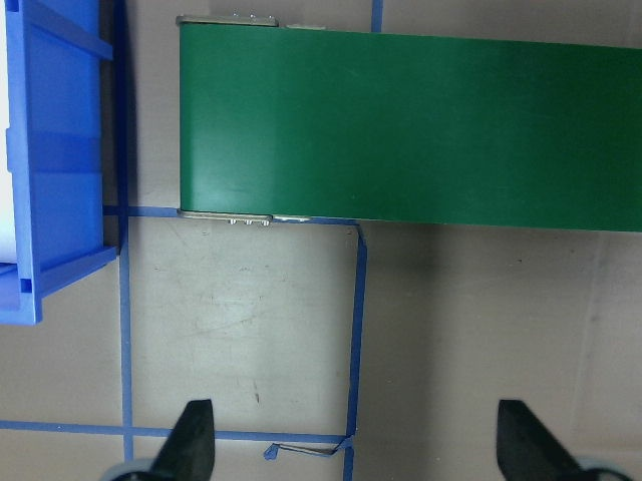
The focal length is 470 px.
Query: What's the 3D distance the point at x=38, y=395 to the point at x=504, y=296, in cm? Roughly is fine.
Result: It comes to 50 cm.
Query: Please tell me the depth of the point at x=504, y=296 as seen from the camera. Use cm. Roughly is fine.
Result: Estimated at 48 cm.
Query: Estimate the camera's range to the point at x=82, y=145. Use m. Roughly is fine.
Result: Looks like 0.41 m.
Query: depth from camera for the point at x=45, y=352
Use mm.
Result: It's roughly 487 mm from the lens.
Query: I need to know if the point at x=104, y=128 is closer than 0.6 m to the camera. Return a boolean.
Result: true
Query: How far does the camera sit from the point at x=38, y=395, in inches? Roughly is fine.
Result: 19 in.
